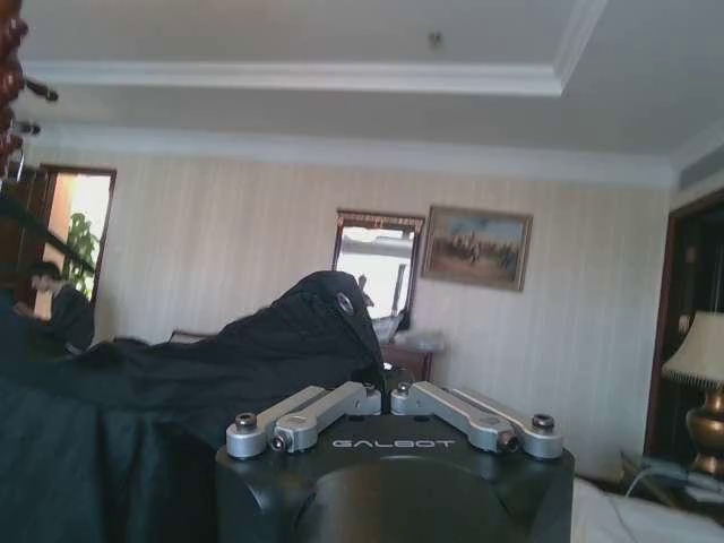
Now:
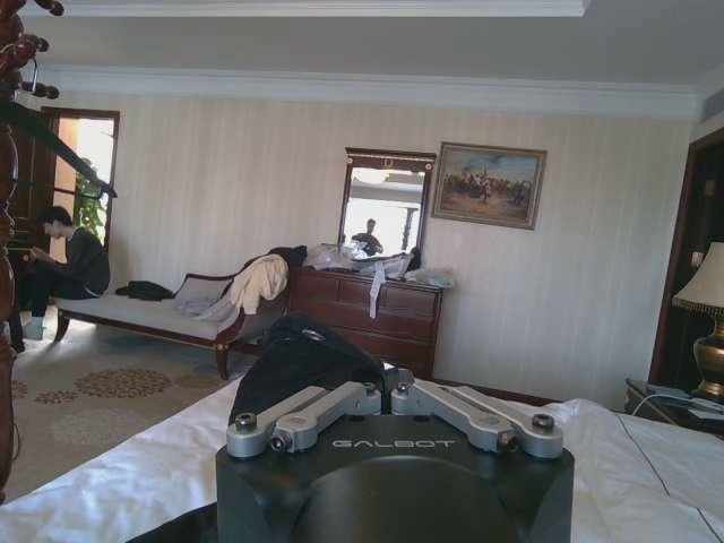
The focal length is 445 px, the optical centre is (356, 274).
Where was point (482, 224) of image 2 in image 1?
[471, 286]
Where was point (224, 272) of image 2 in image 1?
[212, 328]
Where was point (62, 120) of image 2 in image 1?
[60, 177]
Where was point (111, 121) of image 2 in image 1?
[108, 178]
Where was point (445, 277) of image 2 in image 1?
[434, 340]
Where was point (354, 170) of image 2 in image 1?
[345, 230]
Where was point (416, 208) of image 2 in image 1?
[407, 265]
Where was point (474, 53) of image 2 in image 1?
[461, 124]
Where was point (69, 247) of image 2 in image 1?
[54, 302]
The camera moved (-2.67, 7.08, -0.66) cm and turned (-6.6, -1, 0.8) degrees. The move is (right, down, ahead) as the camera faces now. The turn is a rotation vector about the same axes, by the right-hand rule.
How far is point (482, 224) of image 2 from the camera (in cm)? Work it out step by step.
In image 1: (471, 286)
Lens distortion: small
Without the rotation = (471, 286) rotated by (6.6, 1, -0.8) degrees = (480, 233)
Disparity in y = 233 − 224 = 9 px, too small to triangulate
Depth ≈ 357.3 cm
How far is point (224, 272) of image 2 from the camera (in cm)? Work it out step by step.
In image 1: (212, 328)
Lens distortion: small
Without the rotation = (212, 328) rotated by (6.6, 1, -0.8) degrees = (222, 278)
Disparity in y = 278 − 272 = 6 px, too small to triangulate
Depth ≈ 413.5 cm
